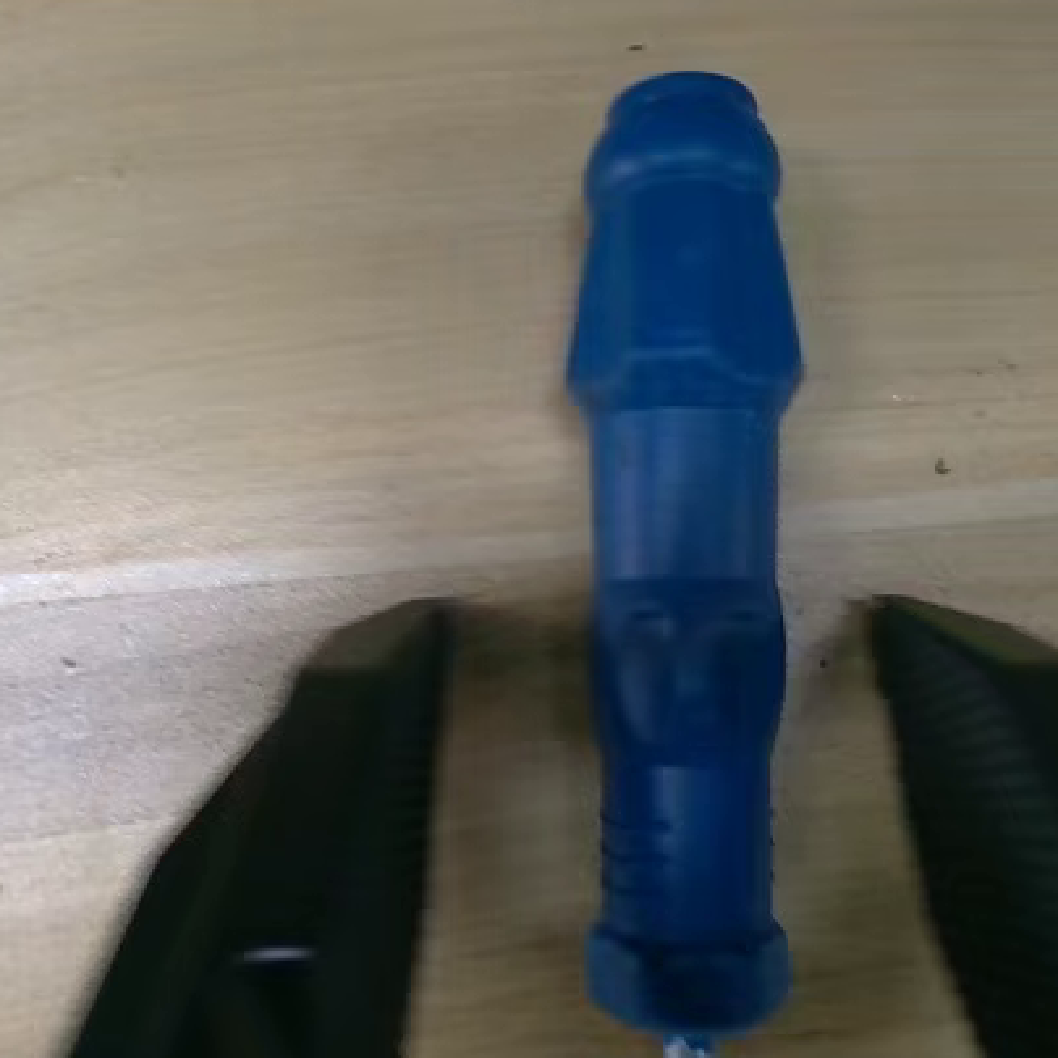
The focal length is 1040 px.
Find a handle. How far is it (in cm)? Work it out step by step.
Position in the image: (684, 559)
Endpoints: (684, 74), (684, 1033)
Apparent size = 1033 - 74 = 959 px
Physical size: about 8.8 cm
Distance from the camera = focal length * physical size / apparent size = 1040 * 8.8 / 959 = 9.5 cm
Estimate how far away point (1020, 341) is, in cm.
11.3
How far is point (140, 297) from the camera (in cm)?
11.1
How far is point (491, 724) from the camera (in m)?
0.105
